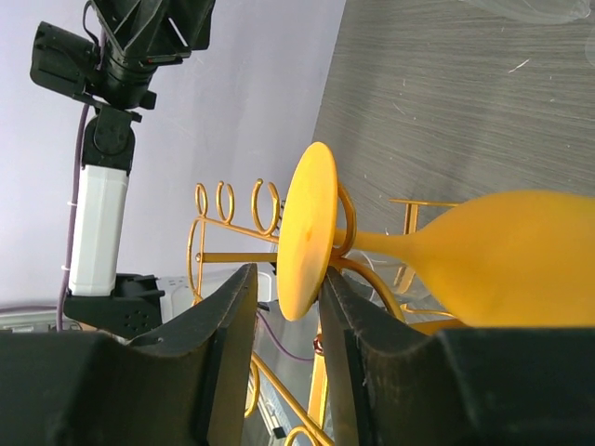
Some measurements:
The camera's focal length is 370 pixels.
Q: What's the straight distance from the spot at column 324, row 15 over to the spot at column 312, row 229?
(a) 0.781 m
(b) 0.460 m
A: a
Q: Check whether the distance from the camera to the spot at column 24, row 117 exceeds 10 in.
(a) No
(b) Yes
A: b
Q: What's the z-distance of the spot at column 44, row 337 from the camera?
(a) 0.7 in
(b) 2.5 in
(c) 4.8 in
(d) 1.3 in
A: d
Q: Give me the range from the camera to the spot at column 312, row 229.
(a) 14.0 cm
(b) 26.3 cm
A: a
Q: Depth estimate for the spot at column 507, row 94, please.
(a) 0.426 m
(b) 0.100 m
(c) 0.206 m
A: a
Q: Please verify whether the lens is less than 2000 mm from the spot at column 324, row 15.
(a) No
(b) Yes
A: b
